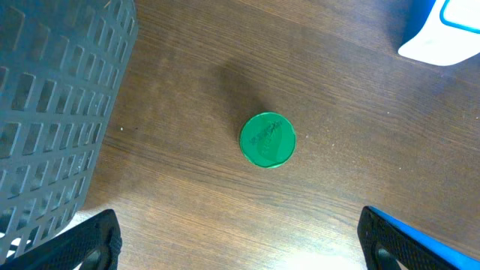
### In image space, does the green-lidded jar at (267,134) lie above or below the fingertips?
Above.

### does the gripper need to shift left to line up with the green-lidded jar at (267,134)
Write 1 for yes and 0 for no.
0

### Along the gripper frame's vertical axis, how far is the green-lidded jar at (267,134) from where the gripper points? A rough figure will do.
5 centimetres down.

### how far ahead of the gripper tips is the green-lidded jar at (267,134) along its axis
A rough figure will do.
19 centimetres forward.

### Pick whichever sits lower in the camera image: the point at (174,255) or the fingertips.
The point at (174,255).

